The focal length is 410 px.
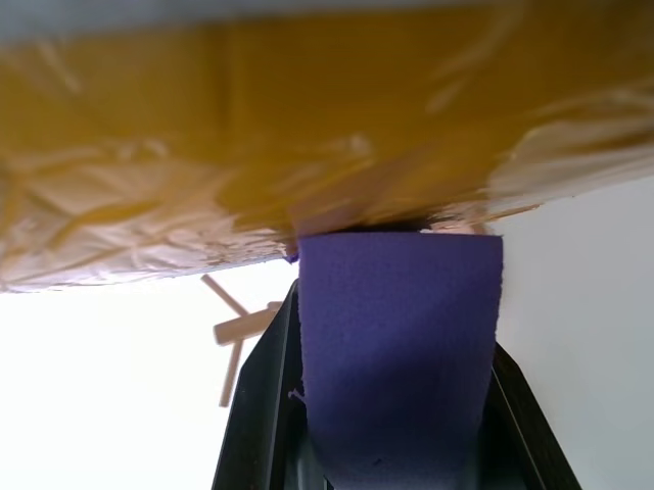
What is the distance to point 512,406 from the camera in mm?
64

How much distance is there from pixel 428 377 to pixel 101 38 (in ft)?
0.188

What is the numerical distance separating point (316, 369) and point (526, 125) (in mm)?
43

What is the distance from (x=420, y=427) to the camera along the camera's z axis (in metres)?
0.063

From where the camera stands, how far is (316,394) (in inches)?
2.43

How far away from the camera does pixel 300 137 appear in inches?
1.55

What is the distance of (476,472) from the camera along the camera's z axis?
6.5cm

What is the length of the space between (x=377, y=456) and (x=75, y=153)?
0.059m

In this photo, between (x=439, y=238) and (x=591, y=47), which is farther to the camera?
(x=439, y=238)

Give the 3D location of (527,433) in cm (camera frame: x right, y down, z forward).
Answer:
(3.1, 2.9, 6.1)

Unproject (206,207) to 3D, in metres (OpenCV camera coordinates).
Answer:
(-0.015, -0.005, 0.050)

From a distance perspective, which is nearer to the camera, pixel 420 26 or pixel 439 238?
pixel 420 26

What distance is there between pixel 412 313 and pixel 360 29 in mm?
40

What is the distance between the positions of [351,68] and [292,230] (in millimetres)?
30

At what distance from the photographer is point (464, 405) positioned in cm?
6.3

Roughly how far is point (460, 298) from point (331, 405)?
0.026 metres

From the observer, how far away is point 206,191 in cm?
4.6

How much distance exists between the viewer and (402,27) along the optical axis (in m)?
0.030

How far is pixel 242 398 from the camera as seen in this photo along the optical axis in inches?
2.51

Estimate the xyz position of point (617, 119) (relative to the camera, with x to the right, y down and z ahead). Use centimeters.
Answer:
(3.1, -1.4, 4.3)

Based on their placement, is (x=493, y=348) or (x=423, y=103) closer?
(x=423, y=103)
